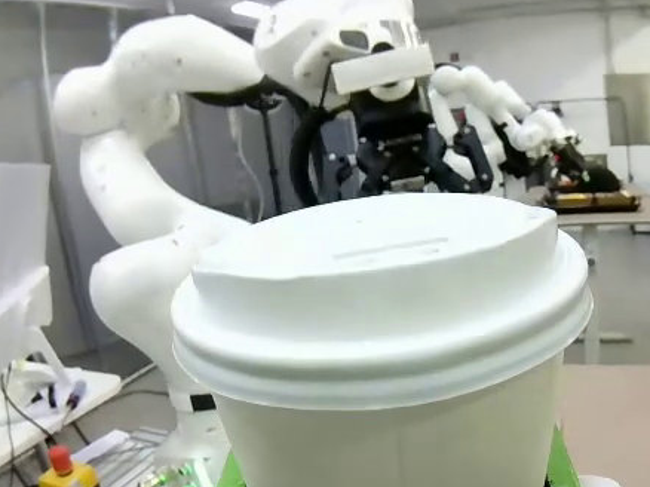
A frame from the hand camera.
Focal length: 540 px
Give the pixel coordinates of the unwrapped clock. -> No unwrapped clock visible.
is the cup at pixel (388, 363) more distant from the lens than the spot at (107, 343) -> No.
Which one's further back, the spot at (83, 6) or the spot at (39, 216)? -> The spot at (83, 6).
How far does the camera sit from the spot at (580, 420)? Measure in m. -> 0.55 m.
